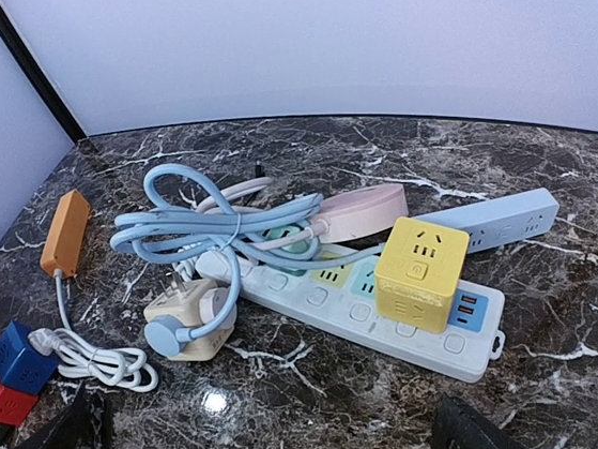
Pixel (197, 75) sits 59.5 cm from the camera.
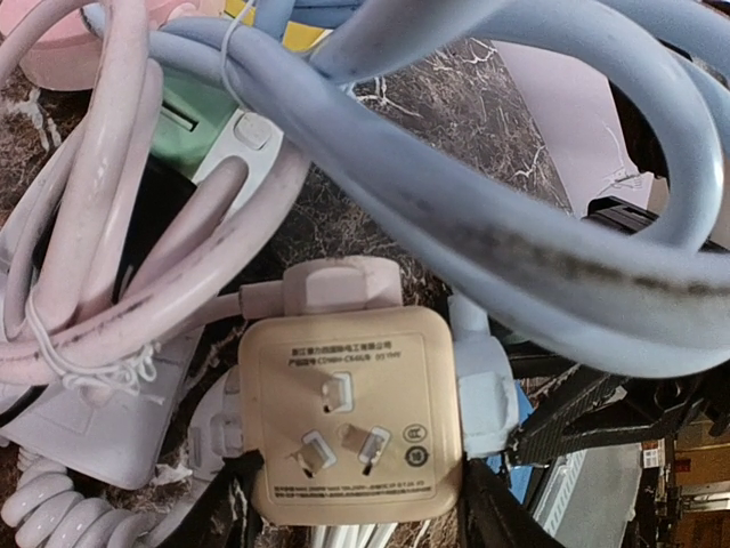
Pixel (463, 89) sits 38.9 cm from the camera.
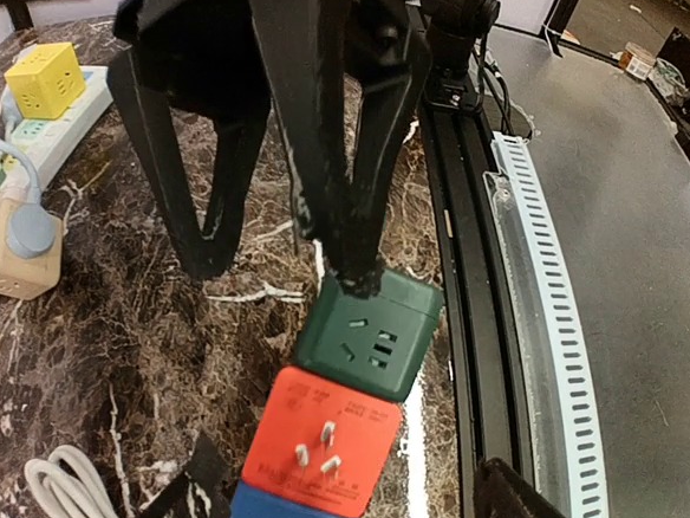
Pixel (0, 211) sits 21.0 cm from the camera.
